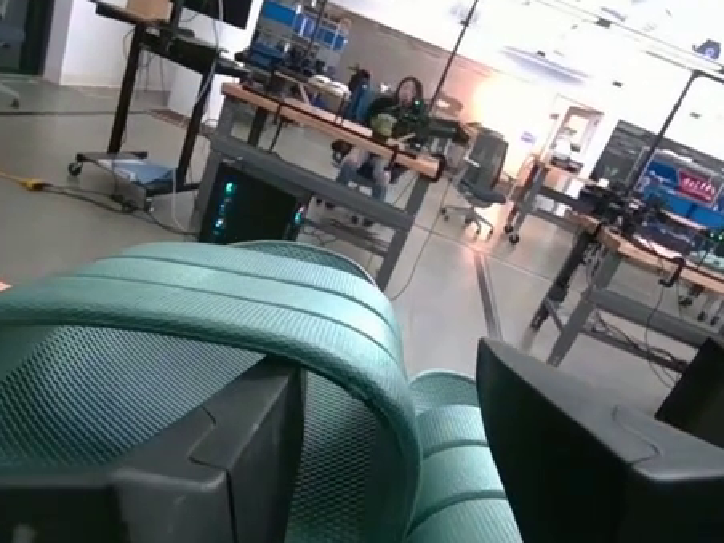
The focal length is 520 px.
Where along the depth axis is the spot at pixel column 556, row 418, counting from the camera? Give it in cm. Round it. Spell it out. Seven centimetres
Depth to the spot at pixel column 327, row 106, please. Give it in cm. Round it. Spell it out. Two hundred ninety-seven centimetres
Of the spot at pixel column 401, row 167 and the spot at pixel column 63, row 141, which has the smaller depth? The spot at pixel column 401, row 167
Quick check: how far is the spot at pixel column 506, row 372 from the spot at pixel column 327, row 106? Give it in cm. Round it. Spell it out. Three hundred four centimetres
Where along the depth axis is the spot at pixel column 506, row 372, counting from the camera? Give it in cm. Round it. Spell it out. Nine centimetres
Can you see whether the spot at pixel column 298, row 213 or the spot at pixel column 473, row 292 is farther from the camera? The spot at pixel column 473, row 292
